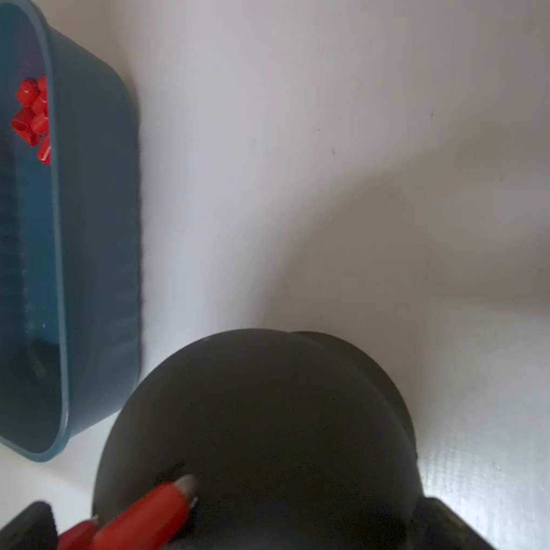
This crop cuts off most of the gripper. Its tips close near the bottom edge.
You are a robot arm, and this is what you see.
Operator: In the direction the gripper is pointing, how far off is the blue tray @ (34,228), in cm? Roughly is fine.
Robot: The approach depth from the fingertips to the blue tray @ (34,228) is about 25 centimetres.
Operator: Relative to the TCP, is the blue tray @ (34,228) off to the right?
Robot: No.
